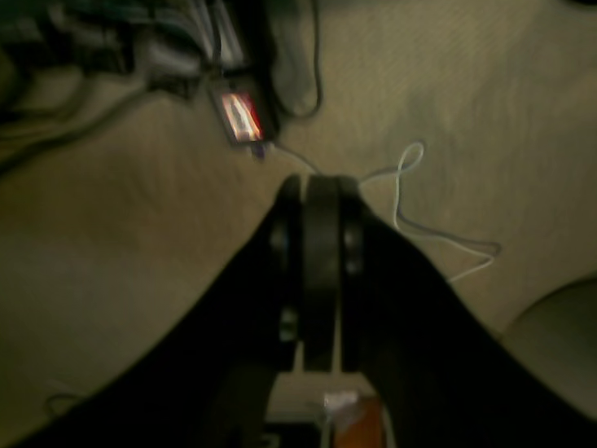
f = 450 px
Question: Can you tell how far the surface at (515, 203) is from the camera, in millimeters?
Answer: Maybe 251 mm.

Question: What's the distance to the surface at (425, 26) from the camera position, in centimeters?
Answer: I'd say 20.3 cm.

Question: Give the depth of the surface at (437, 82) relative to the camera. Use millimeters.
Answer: That's 218 mm.

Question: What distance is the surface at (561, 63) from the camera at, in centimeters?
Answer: 20.4 cm, roughly.

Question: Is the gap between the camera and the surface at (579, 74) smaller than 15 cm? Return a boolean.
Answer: False

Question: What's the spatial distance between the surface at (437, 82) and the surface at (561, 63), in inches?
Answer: Around 2.2 in, point to point.

